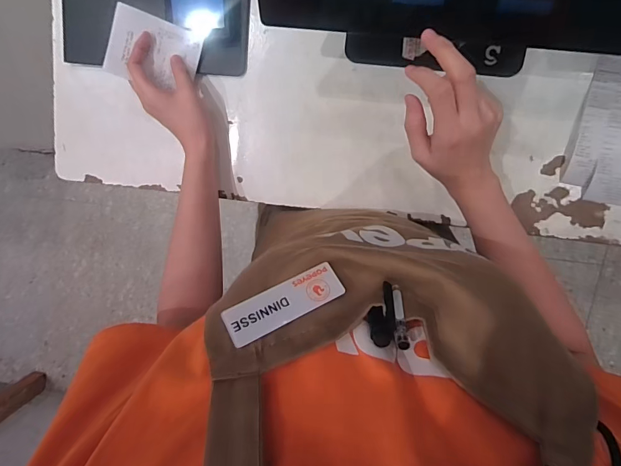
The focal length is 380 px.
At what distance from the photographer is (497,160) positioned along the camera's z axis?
1.565 feet

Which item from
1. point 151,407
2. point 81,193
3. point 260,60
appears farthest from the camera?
point 81,193

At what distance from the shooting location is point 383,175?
0.498m

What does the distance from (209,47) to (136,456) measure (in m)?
0.444

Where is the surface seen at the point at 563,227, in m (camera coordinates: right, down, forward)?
(0.322, -0.007, 0.488)

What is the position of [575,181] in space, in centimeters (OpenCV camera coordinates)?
(32.5, -6.4, 46.9)

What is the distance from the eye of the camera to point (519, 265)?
1.268ft

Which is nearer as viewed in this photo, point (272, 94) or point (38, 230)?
point (272, 94)

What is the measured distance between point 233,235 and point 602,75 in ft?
3.713

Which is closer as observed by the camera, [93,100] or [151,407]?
[151,407]

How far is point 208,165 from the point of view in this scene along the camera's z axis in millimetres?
469

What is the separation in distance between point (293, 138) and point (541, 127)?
306 millimetres

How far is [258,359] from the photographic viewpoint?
213 millimetres

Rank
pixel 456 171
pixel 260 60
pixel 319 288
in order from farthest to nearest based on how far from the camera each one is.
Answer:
pixel 260 60, pixel 456 171, pixel 319 288

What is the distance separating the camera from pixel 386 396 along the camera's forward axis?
203 mm

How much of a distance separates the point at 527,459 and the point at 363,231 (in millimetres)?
188

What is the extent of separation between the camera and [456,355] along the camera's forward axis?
0.229 meters

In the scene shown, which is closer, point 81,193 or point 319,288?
point 319,288

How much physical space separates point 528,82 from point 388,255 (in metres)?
0.354

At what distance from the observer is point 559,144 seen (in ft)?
1.535

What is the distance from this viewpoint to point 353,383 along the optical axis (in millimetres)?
210

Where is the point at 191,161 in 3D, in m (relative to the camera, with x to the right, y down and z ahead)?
(-0.142, -0.085, 0.455)

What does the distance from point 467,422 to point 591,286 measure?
147.8cm
